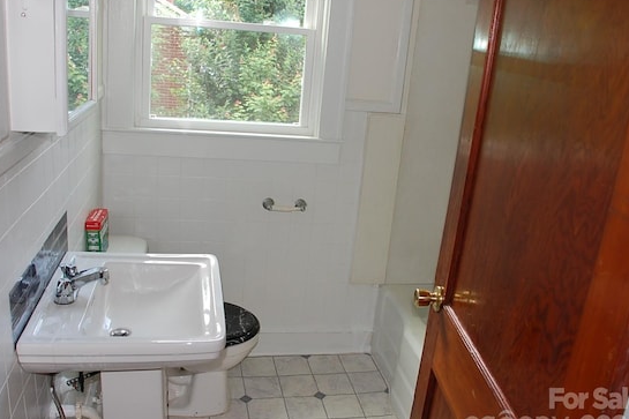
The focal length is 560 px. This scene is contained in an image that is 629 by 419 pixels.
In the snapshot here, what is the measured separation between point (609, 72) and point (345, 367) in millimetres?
2226

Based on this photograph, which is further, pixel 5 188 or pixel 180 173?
pixel 180 173

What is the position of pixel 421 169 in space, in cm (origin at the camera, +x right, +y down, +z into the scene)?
(52, -19, 271)

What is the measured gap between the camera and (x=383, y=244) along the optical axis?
2770mm

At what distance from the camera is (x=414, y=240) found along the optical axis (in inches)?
111

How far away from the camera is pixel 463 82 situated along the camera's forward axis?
8.66ft

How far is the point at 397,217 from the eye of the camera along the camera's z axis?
2.75 m

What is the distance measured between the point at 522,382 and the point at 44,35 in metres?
1.12

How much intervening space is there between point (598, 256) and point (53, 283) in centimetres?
132

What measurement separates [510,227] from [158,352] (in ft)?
2.66

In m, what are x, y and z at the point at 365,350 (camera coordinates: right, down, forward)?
(0.27, 0.74, 2.95)

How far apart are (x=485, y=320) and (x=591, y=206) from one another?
0.40m

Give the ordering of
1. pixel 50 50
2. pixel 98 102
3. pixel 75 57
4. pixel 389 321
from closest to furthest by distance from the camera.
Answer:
pixel 50 50, pixel 75 57, pixel 98 102, pixel 389 321

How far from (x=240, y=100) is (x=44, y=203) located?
1268mm

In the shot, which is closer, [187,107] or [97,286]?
[97,286]

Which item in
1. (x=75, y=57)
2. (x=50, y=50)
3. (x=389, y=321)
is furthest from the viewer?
(x=389, y=321)

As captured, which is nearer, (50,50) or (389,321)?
(50,50)

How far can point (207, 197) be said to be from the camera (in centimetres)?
256

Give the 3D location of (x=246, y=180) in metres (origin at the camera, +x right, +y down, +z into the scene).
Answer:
(-0.31, -0.13, 2.57)

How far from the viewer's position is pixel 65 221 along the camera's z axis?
1698 mm

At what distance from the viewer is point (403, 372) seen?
247cm

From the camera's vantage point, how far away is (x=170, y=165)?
8.18 feet

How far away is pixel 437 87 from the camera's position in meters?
2.61
